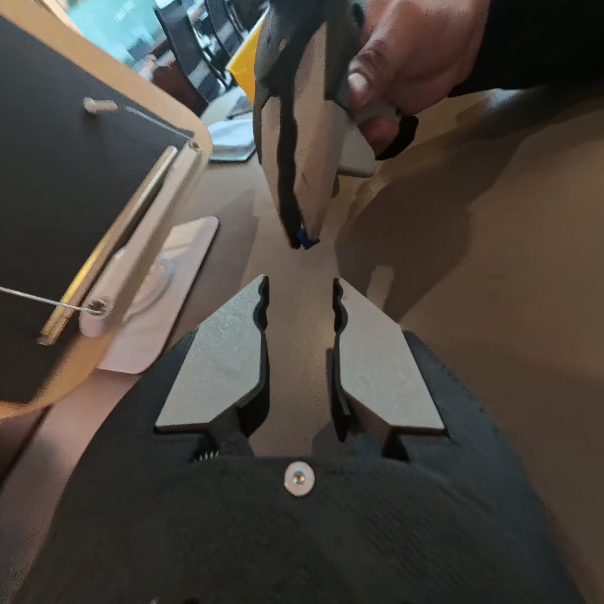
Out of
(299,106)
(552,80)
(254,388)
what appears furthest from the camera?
(552,80)

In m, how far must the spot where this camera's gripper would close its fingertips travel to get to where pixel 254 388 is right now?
0.091

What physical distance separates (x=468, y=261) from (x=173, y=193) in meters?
0.247

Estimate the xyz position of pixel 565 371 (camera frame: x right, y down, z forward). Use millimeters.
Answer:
(127, 33, 122)

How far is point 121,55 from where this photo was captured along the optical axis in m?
4.200

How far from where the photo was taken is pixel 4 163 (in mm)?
186

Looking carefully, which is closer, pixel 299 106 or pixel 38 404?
pixel 299 106

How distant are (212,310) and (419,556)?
254mm

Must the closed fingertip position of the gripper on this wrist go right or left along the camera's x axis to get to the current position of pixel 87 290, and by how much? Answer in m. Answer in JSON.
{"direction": "left", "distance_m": 0.156}

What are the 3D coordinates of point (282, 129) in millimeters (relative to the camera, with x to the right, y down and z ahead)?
(-12, -105, 154)

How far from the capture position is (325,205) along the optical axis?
136 millimetres

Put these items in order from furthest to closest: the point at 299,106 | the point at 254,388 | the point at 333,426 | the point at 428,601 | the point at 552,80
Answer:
the point at 552,80 > the point at 333,426 > the point at 299,106 > the point at 254,388 > the point at 428,601

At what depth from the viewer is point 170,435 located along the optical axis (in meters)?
0.061

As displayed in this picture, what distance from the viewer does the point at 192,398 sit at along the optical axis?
0.069 metres

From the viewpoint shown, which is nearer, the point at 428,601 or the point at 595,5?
the point at 428,601

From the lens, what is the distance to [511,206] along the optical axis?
0.576 feet

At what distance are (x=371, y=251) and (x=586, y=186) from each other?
13.6 cm

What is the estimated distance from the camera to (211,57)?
9.324 ft

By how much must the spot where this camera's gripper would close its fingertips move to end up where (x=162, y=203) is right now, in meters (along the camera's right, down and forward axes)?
(-0.122, -0.072, 0.069)

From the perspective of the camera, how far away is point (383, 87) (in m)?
0.156

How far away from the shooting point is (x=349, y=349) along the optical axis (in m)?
0.085

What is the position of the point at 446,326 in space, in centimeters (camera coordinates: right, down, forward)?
(8.9, 1.5, 15.6)

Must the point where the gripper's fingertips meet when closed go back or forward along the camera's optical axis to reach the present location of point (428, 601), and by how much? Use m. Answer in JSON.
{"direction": "back", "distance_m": 0.116}

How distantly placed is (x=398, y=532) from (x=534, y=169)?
245 millimetres

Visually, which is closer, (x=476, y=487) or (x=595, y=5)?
(x=476, y=487)

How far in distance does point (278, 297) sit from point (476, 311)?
15.0 centimetres

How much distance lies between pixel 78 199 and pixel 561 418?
13.29 inches
